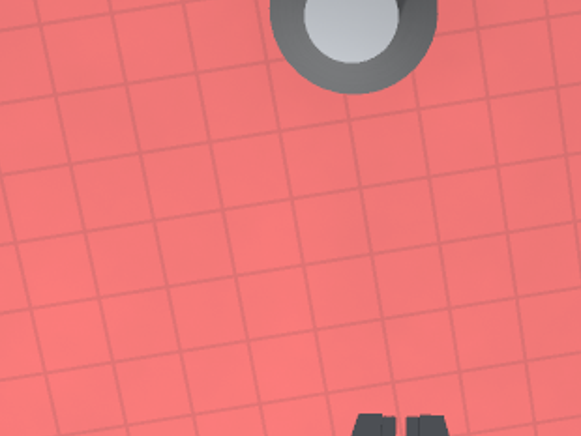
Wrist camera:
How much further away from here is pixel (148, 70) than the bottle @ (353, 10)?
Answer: 140mm
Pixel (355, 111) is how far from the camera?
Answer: 463mm
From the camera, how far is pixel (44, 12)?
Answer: 464mm
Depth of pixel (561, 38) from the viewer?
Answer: 448mm
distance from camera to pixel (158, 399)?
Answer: 503mm
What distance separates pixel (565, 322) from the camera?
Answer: 479mm
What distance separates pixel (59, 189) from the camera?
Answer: 483mm
